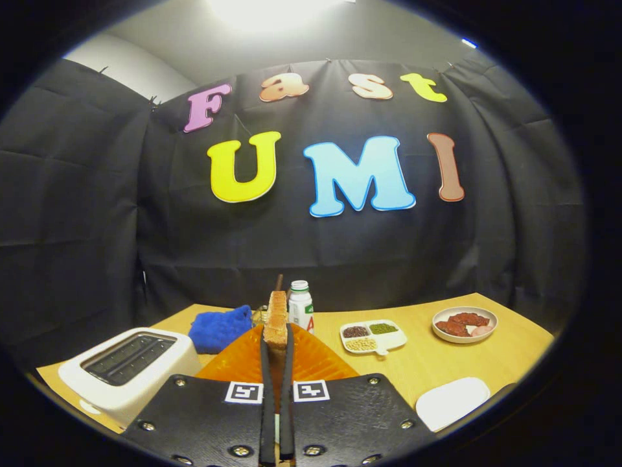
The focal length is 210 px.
How far is the white toaster from me, looking through this camera, in cm? Answer: 11
Can you see the white bottle? Answer: yes
Locate the blue cloth with one point. Answer: 221,327
